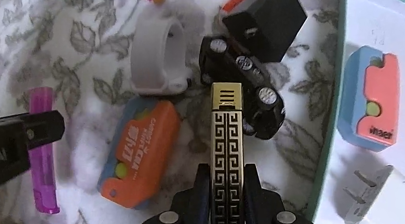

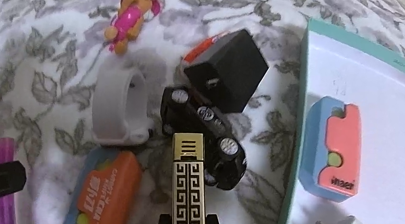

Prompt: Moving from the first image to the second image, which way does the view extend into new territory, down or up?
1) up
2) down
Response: 1)

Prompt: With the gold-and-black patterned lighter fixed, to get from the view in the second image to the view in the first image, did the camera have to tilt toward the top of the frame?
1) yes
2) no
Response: 2)

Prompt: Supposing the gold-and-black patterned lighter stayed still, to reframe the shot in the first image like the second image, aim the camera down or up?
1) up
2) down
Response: 1)

